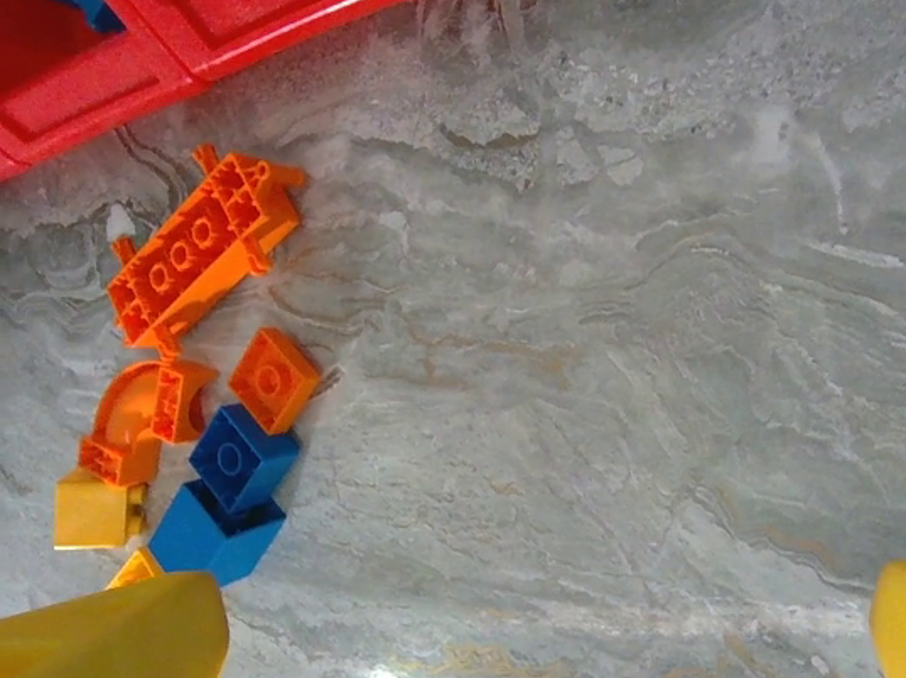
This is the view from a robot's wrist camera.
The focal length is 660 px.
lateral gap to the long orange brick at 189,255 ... left: 14.4 cm
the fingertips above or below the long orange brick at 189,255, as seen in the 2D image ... below
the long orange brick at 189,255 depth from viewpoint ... 26.8 cm
